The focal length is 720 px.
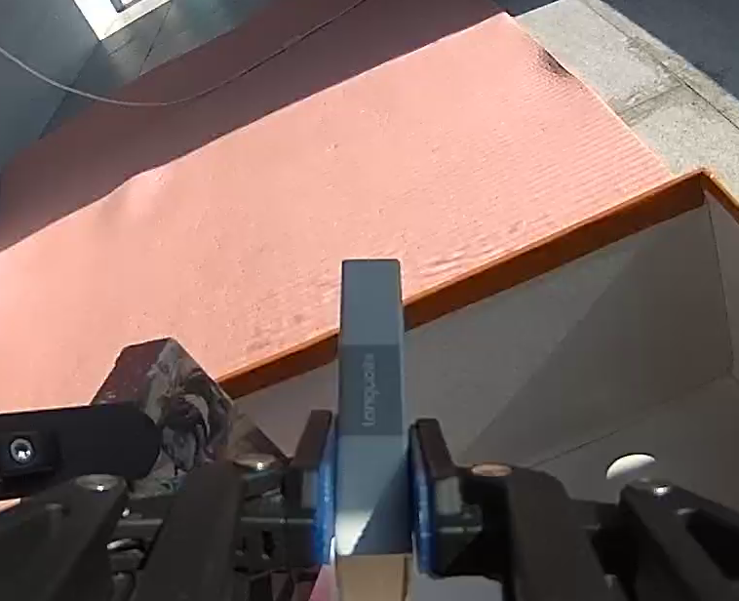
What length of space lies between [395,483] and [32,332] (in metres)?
0.613

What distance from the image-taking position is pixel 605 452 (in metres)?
0.302

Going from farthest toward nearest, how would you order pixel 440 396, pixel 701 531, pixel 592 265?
pixel 440 396, pixel 592 265, pixel 701 531

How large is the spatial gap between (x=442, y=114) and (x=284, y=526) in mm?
525

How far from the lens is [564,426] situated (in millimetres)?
304

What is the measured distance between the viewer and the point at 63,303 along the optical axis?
657mm

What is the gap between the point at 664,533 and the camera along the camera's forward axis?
2.89 inches

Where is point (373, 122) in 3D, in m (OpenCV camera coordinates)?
(0.004, -0.154, 0.623)

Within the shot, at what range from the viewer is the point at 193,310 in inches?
21.28

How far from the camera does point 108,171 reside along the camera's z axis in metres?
0.847

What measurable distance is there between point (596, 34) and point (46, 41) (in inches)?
47.47

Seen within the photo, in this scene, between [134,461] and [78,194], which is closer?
[134,461]

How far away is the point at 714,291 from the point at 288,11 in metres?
0.835

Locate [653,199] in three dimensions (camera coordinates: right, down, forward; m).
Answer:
(0.095, -0.033, 0.231)

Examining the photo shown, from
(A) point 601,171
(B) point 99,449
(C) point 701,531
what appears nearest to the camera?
(C) point 701,531

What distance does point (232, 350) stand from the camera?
483mm

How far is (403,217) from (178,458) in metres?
0.355

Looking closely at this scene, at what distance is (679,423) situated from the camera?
0.294 metres

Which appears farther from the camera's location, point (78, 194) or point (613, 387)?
point (78, 194)

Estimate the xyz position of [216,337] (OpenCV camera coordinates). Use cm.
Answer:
(-10.7, 2.6, 50.6)

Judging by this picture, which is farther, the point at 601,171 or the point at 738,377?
the point at 601,171

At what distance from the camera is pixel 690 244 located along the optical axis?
24.5 centimetres

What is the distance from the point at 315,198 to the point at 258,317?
5.03 inches
